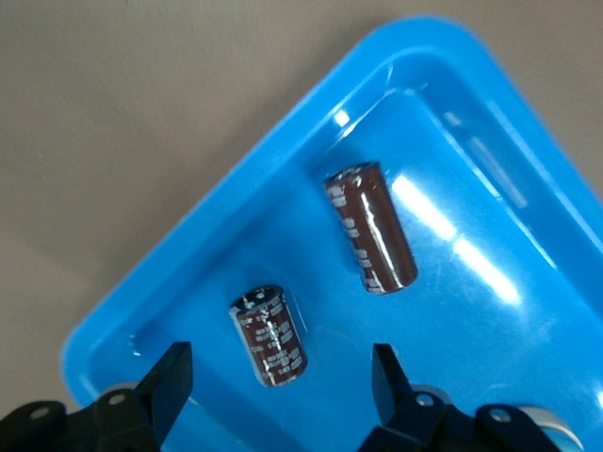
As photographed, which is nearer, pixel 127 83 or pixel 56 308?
pixel 127 83

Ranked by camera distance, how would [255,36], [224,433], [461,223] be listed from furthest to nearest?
[224,433], [461,223], [255,36]

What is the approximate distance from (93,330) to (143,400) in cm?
8.4

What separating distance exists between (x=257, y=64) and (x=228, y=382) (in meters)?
0.18

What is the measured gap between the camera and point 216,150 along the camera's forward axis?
0.19 m

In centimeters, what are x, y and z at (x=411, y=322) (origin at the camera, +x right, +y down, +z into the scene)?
(6.2, 5.4, 21.3)

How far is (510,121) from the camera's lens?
0.15m

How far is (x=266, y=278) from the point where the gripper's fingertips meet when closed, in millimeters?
56

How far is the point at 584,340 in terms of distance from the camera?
0.22 metres

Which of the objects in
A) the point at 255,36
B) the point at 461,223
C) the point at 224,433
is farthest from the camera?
the point at 224,433

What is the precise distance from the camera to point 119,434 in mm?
89

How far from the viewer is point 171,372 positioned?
0.13 metres

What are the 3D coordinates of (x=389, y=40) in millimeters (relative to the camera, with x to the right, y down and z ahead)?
(34, -77, 146)

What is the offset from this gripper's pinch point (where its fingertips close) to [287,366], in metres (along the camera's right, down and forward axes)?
(0.002, 0.010, 0.027)

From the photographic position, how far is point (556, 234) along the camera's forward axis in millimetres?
183

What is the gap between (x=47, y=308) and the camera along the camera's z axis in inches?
8.38

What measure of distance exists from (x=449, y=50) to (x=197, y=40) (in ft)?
0.38

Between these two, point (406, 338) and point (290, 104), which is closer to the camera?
point (290, 104)

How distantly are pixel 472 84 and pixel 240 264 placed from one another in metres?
0.14

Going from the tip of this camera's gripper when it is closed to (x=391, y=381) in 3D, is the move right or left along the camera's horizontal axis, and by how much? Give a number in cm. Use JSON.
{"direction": "right", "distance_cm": 3.9}

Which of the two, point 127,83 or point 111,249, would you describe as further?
point 111,249

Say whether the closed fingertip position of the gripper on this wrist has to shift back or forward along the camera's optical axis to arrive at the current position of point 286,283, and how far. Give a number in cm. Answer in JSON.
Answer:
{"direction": "forward", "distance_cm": 4.3}

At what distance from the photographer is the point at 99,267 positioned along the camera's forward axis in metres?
0.21

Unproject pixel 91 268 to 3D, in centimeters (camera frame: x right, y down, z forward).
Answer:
(-12.1, 2.2, 20.6)

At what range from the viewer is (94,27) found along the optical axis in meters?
0.17

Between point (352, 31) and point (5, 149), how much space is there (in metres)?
0.19
